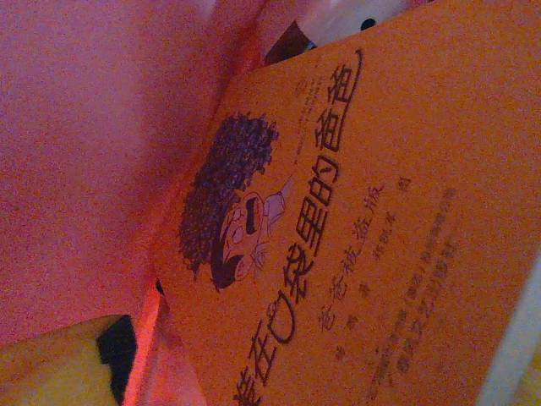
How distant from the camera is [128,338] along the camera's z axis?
0.093 m

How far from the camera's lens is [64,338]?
0.075 m

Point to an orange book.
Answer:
(380, 211)

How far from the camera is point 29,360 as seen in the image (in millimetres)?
70

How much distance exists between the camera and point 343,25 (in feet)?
0.429

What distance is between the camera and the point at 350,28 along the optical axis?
130 millimetres

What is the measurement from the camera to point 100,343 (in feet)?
0.260

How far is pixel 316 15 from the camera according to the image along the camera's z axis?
136 millimetres
